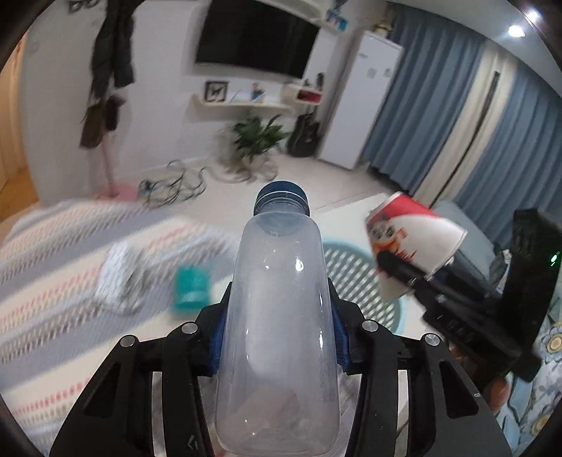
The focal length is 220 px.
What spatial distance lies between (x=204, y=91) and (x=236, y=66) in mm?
316

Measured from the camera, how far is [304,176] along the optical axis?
208.2cm

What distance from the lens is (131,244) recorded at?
234 mm

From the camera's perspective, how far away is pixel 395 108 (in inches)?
79.72

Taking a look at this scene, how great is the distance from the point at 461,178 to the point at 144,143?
9.740 feet

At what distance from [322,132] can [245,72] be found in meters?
1.255

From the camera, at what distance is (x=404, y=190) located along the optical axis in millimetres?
2393

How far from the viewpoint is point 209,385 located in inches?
6.29

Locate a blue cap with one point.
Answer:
(282,194)

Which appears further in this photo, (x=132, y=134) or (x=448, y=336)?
(x=132, y=134)

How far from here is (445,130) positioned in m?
1.612

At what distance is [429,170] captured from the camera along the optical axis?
1935mm

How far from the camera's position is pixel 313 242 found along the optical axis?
11.5 centimetres

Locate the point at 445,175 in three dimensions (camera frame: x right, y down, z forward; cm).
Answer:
(179.3, -63.1, 179.1)

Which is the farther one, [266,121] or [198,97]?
[266,121]

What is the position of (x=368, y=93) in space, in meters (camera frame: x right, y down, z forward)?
(0.921, -1.482, 1.808)

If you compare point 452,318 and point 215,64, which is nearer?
point 452,318

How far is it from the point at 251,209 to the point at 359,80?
177.2 cm
